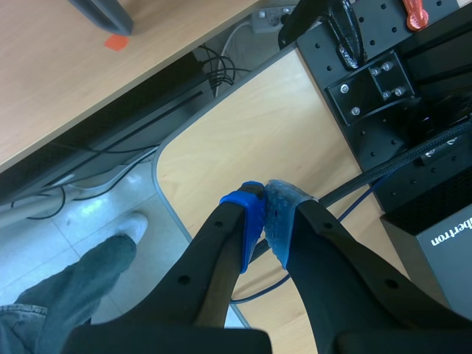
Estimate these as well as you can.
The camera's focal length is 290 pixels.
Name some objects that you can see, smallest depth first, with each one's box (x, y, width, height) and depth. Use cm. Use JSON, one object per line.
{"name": "black metal box", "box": [381, 168, 91, 151], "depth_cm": 31.2}
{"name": "red clamp handle", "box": [403, 0, 25, 31], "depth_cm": 33.7}
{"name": "orange sticker", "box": [105, 35, 24, 16], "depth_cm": 35.6}
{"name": "black perforated metal plate", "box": [297, 0, 172, 212], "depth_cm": 36.6}
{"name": "white power strip", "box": [251, 6, 44, 28], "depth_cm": 105.8}

